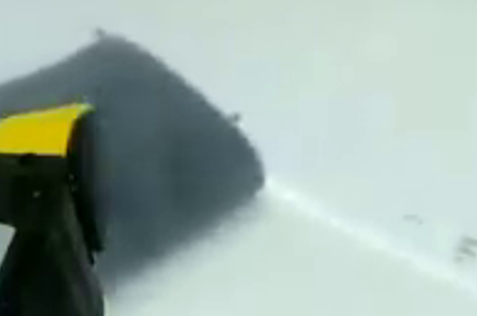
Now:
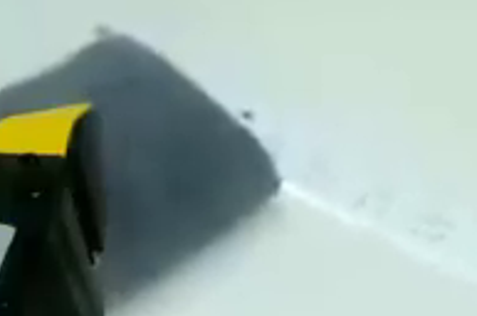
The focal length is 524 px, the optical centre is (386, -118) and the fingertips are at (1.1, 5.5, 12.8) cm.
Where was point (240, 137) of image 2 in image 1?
[232, 137]
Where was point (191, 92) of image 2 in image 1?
[187, 94]
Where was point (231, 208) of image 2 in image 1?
[218, 204]
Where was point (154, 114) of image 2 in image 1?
[150, 114]
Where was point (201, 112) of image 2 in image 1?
[195, 113]
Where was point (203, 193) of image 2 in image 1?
[194, 190]
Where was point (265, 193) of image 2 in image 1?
[252, 191]
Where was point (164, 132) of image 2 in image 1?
[159, 131]
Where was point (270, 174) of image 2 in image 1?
[258, 172]
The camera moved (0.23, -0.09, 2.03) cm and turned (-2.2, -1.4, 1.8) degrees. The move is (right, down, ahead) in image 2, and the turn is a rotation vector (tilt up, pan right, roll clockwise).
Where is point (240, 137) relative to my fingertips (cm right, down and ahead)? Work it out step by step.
Same point in image 1: (232, 137)
Lens distortion: too large to triangulate
Estimated depth ≈ 29.0 cm
Right of the camera ≈ -9.1 cm
Down from the camera ≈ 15.9 cm
From the fingertips = (right, down, depth) − fingertips = (-9.1, 15.9, 29.0) − (1.1, 5.5, 12.8) = (-10.2, 10.4, 16.2) cm
Between the fingers? no
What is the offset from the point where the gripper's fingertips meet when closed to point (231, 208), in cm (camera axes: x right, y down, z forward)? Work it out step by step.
Same point in image 1: (218, 204)
Lens distortion: too large to triangulate
Estimated depth ≈ 25.5 cm
Right of the camera ≈ -9.2 cm
Down from the camera ≈ 19.2 cm
From the fingertips = (right, down, depth) − fingertips = (-9.2, 19.2, 25.5) − (1.1, 5.5, 12.8) = (-10.3, 13.7, 12.7) cm
Between the fingers? no
